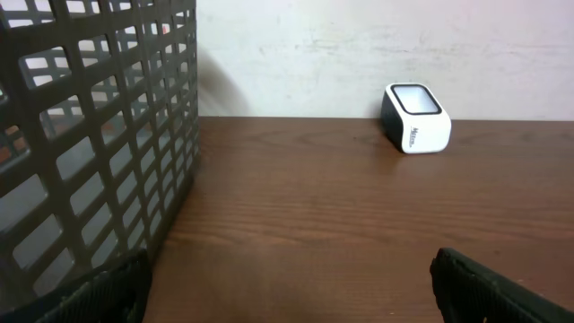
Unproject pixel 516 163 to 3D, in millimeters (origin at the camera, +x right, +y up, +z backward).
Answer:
(380, -2, -484)

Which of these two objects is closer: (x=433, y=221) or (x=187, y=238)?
(x=187, y=238)

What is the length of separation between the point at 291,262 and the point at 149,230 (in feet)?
0.468

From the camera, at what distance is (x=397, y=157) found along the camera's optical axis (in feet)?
1.614

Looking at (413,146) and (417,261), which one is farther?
(413,146)

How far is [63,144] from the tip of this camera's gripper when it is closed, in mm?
121

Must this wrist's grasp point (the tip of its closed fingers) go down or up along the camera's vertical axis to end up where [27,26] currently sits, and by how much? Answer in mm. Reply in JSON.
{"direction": "up", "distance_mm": 86}

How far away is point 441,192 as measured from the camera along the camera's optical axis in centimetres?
41.2

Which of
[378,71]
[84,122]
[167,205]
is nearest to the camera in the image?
[84,122]

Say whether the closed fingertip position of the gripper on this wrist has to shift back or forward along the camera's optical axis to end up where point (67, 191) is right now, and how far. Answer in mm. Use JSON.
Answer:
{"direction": "forward", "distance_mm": 48}

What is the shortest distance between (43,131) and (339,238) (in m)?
0.286

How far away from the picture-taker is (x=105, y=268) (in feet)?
0.253

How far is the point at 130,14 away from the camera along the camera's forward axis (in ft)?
0.610

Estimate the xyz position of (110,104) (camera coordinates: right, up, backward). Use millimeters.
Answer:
(-107, 35, -173)

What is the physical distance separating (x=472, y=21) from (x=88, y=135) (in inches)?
24.78

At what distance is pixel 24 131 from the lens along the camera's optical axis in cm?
11.4

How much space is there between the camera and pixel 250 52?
0.546 metres

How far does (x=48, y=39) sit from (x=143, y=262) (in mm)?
104

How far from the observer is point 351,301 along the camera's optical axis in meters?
0.268

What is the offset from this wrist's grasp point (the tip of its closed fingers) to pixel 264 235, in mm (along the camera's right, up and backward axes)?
(-29, -50, -240)

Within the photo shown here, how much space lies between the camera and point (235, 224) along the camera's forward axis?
34.8cm

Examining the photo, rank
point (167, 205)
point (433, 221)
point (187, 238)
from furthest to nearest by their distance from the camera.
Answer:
point (433, 221)
point (187, 238)
point (167, 205)

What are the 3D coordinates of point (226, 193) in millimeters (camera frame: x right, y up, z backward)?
(-87, -43, -400)

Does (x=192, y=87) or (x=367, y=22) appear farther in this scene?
(x=367, y=22)

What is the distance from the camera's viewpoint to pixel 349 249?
1.050 ft

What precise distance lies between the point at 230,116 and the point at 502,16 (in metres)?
0.549

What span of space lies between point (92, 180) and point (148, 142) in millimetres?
66
